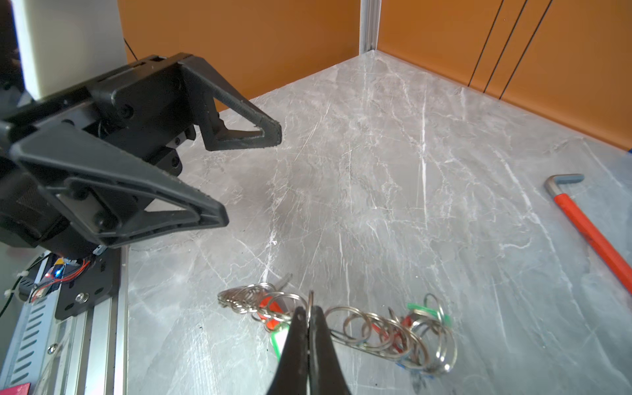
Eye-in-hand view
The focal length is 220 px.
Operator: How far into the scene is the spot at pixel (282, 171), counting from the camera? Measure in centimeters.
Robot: 39.8
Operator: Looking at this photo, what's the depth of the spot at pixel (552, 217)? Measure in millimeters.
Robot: 283
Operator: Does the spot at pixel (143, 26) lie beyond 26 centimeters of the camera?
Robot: yes
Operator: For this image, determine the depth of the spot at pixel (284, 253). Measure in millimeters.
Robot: 299
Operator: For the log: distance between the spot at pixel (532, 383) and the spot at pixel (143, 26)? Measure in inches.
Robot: 29.6
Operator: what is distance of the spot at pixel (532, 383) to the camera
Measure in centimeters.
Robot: 19.4
